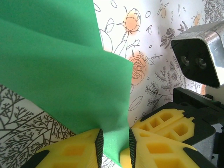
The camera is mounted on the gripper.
[request] the thin bright green paper sheet seen at <63, 63> vs the surface at <183, 15>, which is further away
[reply] The farther one is the surface at <183, 15>.
[request] How much farther into the scene does the surface at <174, 69> lie than the surface at <51, 121>?
[reply] 0.091 meters.
[request] Is the surface at <91, 125> less than 0.04 meters out from the lens?
[reply] No.
